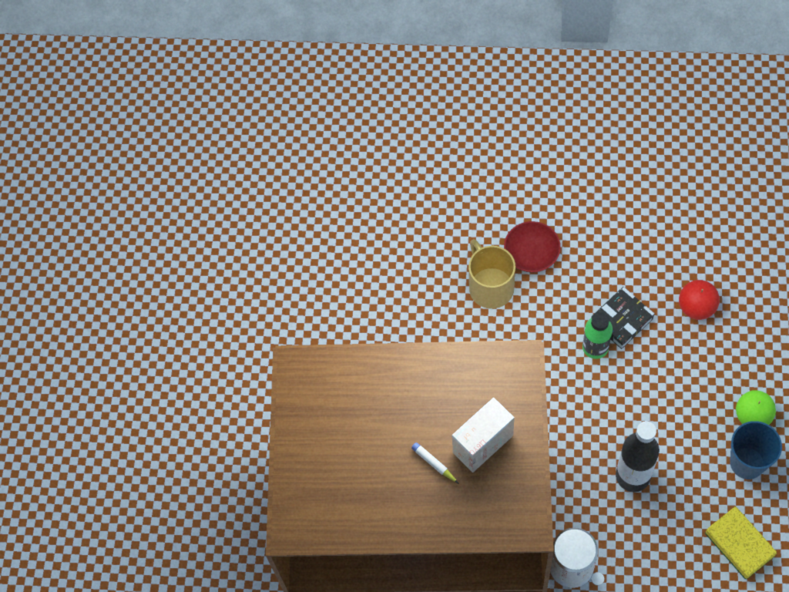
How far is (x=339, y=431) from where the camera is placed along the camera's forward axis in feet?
7.118

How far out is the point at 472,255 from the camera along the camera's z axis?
8.780 ft

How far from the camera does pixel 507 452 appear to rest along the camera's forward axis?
2.143 meters

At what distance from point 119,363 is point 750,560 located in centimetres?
115.4

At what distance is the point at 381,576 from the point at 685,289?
784mm

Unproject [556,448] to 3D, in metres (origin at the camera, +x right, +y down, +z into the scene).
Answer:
(0.282, 0.264, 2.615)

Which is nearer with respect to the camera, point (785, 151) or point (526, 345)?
point (526, 345)

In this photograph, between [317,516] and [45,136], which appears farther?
[45,136]

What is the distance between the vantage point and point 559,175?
9.313 feet

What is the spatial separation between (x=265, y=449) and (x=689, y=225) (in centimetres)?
88.1

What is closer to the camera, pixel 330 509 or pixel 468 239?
pixel 330 509

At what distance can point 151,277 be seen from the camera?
9.166 ft

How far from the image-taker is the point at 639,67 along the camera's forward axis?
9.609 ft

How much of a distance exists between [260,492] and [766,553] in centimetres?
86.1

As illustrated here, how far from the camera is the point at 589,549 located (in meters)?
2.426

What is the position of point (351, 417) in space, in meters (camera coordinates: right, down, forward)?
(-0.062, 0.176, 2.178)

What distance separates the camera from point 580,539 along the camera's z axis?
2433 millimetres
